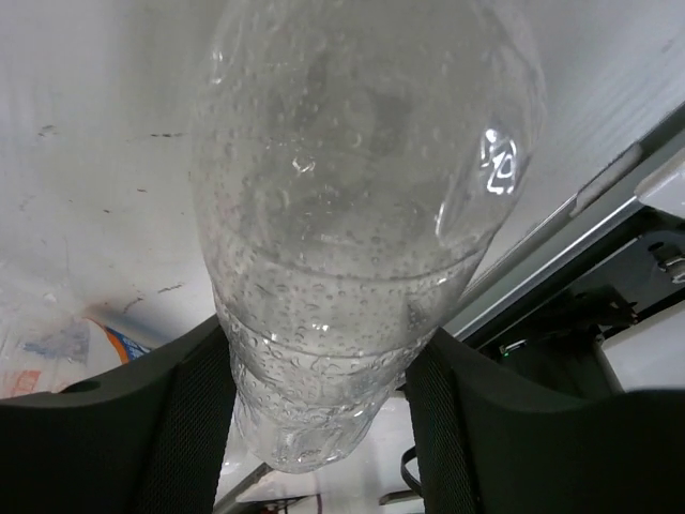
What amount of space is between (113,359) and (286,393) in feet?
0.40

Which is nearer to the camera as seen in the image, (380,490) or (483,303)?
(483,303)

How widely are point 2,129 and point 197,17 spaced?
60 millimetres

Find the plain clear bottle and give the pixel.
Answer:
(353, 203)

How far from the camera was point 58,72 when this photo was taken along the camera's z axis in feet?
0.32

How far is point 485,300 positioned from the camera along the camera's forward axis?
0.22 metres

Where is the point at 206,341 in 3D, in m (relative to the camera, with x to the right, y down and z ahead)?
(-0.035, 0.020, 0.106)

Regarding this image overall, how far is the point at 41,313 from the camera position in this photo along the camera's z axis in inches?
6.76

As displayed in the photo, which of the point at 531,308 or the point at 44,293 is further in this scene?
the point at 531,308

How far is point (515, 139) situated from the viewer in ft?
0.40

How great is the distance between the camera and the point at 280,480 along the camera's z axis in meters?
0.49

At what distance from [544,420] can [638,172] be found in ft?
0.49

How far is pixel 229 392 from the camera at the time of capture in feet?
0.41

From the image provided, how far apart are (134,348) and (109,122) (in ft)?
0.40

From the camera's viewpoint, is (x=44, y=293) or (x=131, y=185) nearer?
(x=131, y=185)

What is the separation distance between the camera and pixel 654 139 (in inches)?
5.51

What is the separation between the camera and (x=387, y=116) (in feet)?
0.29

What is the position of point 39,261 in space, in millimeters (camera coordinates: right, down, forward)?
(-108, -1, 147)
